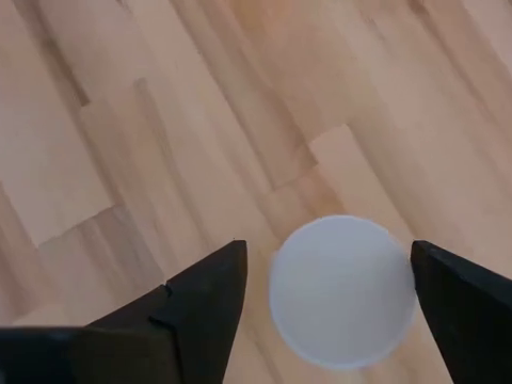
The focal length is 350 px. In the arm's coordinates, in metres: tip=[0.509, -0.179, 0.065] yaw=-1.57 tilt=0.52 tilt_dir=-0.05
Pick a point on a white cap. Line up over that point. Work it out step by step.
White cap: pixel (341, 277)
Where the gripper would land: (333, 253)
Offset right in the image: about 0.001 m
Offset up in the image: about -0.007 m
Image right, in the arm's axes = (cos(yaw), sin(yaw)) = (cos(-1.57), sin(-1.57)) = (0.001, -1.000)
Image up, in the arm's axes = (-sin(yaw), cos(yaw)) = (1.000, 0.001)
Move = offset right * image right + offset up * image up = 0.001 * (0.001, -1.000) + (-0.007) * (1.000, 0.001) = (-0.007, -0.001) m
New position = tip + move = (0.509, -0.179) + (-0.007, -0.001) = (0.502, -0.180) m
Length of the move = sqrt((-0.007)^2 + (-0.001)^2) = 0.007 m
Lined up to begin with (within 0.02 m)? 0.007 < 0.02, so yes
